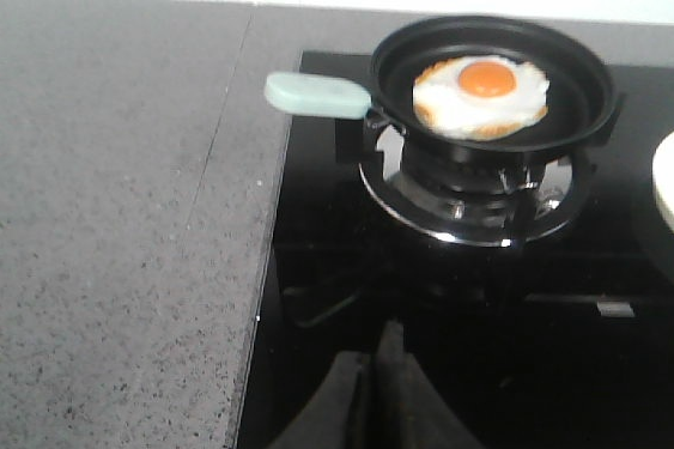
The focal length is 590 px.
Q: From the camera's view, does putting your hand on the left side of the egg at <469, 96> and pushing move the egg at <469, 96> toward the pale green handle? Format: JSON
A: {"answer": "no"}
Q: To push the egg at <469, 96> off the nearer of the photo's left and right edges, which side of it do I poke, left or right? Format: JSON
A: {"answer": "left"}
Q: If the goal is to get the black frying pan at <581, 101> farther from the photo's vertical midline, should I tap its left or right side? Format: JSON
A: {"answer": "left"}
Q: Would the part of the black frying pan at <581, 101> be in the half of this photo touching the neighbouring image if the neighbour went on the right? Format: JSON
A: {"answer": "yes"}
